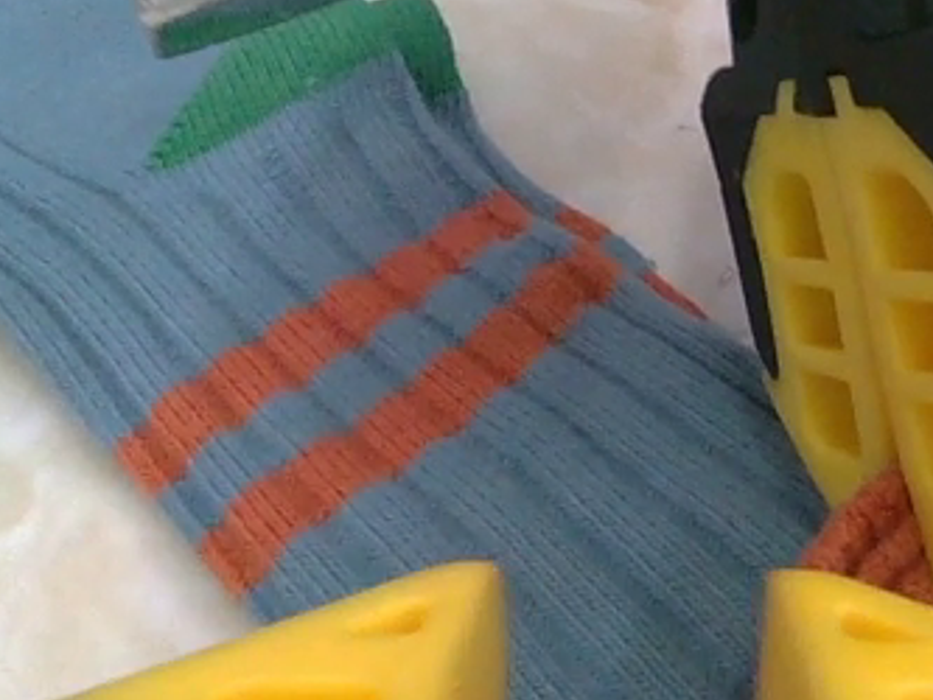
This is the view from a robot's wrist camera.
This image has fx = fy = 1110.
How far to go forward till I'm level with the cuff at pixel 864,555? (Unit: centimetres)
2
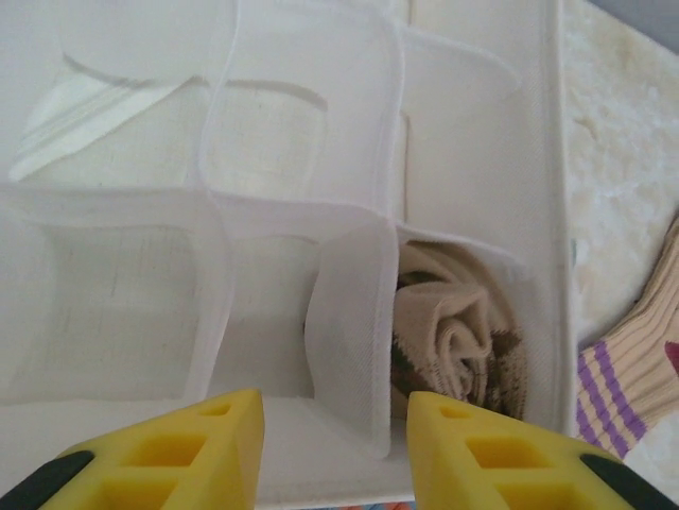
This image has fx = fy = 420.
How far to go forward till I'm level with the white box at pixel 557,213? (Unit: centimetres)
8
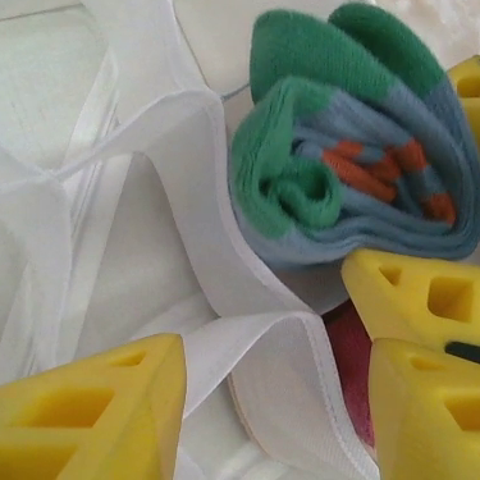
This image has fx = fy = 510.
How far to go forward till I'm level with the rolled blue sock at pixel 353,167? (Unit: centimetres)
6
